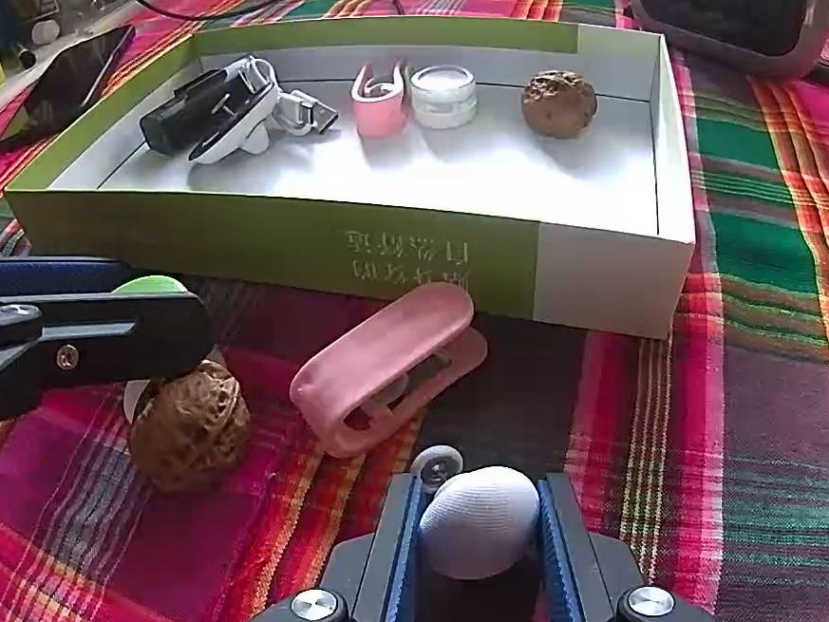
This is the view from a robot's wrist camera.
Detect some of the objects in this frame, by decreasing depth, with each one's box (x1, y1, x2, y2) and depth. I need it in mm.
- small white jar: [408, 65, 478, 129]; 219 mm
- pink plastic clip: [351, 65, 405, 138]; 217 mm
- brown walnut: [521, 70, 598, 139]; 208 mm
- green white cardboard box: [7, 16, 695, 337]; 132 mm
- pink plastic clip: [290, 283, 487, 458]; 125 mm
- brown walnut: [129, 358, 250, 493]; 116 mm

